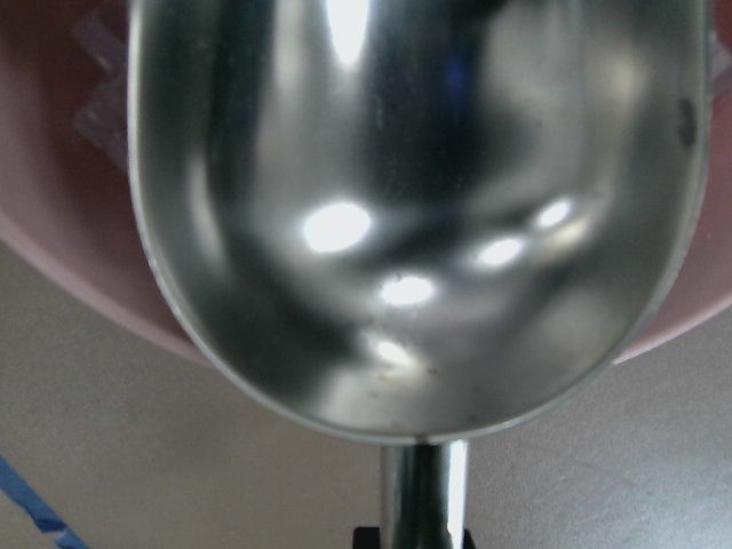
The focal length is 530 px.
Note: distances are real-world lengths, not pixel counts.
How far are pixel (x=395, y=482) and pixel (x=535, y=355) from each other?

Best guess: 37 mm.

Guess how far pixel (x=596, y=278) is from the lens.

Its depth is about 104 mm.

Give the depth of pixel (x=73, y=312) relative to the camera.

Depth: 190 mm.

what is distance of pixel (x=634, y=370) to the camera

Maybe 236 mm.

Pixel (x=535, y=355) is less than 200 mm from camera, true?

yes

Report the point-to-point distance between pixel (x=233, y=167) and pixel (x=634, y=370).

The distance is about 206 mm.

